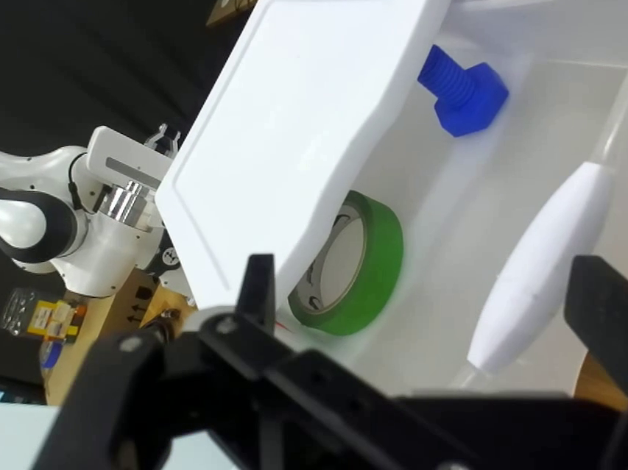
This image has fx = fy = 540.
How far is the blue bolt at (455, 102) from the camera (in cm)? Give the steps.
Real size ≈ 4.3 cm
Endpoints: (444, 128), (472, 66)
Size in pixels = √((472 − 444)² + (128 − 66)²) = 68 px
Distance = focal length × real size ÷ size in pixels = 540 × 4.3 ÷ 68 = 34.1 cm
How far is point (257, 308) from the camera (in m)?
0.127
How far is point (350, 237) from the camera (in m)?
0.396
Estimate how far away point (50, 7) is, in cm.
189.6
